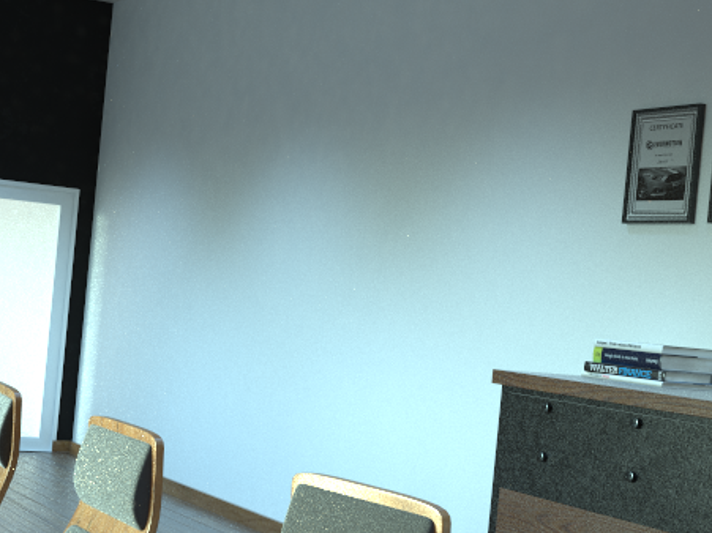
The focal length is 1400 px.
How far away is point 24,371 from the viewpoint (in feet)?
36.3

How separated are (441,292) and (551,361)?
921 mm

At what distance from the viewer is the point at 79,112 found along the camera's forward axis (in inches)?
442

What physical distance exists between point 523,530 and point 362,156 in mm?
3100

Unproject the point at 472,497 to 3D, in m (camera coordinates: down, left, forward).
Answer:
(1.12, -0.56, 6.85)

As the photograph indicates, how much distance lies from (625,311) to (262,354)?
3.13 metres

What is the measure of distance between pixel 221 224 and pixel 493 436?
10.5 feet

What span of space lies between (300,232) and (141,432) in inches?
218

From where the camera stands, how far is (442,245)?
23.8 ft

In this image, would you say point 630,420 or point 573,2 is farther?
point 573,2

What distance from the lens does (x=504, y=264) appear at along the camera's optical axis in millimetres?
6819

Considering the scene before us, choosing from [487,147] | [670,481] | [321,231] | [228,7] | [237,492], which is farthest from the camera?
[228,7]

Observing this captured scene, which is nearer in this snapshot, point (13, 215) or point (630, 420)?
point (630, 420)

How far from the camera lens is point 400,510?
236 centimetres

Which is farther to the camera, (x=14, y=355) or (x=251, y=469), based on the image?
(x=14, y=355)

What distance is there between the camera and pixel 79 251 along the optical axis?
11.3 meters

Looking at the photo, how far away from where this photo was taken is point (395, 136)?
25.3 feet

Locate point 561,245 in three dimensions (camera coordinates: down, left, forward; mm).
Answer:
(-94, -916, 6497)

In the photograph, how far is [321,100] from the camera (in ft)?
27.6

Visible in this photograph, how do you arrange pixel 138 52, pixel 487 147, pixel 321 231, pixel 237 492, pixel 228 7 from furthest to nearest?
pixel 138 52 → pixel 228 7 → pixel 237 492 → pixel 321 231 → pixel 487 147

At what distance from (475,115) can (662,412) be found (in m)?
2.61

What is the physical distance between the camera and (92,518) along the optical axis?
10.3 ft

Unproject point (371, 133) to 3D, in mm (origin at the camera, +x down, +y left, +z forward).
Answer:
(-744, -82, 7910)
